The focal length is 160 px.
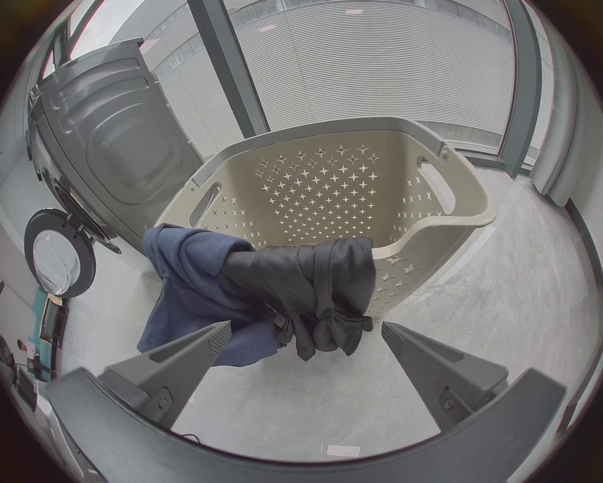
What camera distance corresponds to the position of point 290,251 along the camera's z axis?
0.135 meters

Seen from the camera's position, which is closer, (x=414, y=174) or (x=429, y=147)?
(x=429, y=147)

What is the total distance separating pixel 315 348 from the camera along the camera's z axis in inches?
9.84

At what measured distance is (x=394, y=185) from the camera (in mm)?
289

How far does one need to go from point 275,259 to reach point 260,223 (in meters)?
0.312

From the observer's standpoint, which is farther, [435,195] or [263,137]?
[263,137]

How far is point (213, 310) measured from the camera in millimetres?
179

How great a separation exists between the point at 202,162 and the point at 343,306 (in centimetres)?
67.3

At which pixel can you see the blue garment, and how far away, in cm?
(183, 283), 14.7 cm

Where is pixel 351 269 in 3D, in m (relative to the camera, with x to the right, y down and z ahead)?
(0.037, 0.022, 0.121)

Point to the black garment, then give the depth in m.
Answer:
(313, 283), 0.135 m

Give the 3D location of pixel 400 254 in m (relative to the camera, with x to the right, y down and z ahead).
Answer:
(0.074, 0.010, 0.111)

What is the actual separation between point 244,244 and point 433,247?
17.3 centimetres

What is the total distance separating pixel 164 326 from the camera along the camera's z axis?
0.130 m

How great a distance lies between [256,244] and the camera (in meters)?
0.416

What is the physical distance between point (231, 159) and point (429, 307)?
58.5 cm

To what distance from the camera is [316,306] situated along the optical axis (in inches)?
6.37

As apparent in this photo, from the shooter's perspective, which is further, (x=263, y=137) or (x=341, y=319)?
(x=263, y=137)

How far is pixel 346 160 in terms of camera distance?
294 millimetres
